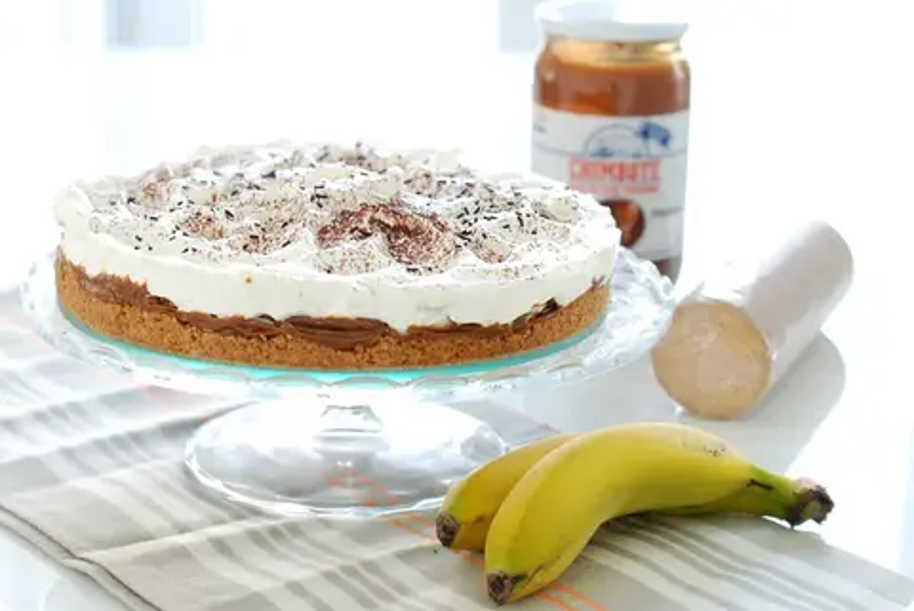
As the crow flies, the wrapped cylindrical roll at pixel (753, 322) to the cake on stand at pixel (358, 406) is 0.2 metres.
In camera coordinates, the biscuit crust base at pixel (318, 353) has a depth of 1.3 metres.
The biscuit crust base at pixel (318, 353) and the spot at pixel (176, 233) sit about 0.1 metres from each other.
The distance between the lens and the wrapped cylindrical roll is 1.4 metres.
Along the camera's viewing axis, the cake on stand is 1.4 metres out.
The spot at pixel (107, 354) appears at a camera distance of 1.3 metres.
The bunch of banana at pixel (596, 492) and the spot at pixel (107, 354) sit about 0.2 metres from each other.
